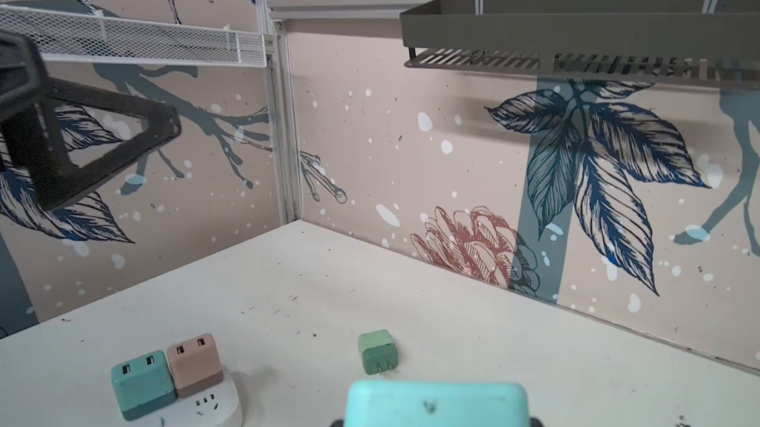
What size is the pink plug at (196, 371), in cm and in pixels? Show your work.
Physical span ≈ 5.0 cm
Endpoints: (187, 340), (202, 390)
Span in pixels = √((202 - 187)² + (390 - 340)²) = 52 px
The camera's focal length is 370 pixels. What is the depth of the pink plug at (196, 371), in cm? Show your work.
Depth = focal length · physical span / span in pixels = 370 · 5.0 / 52 = 35.6 cm
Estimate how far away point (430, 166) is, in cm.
71.0
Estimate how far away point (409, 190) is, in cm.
74.7
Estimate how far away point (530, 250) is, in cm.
65.4
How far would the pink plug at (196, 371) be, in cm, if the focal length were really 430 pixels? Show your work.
Depth = focal length · physical span / span in pixels = 430 · 5.0 / 52 = 41.3 cm
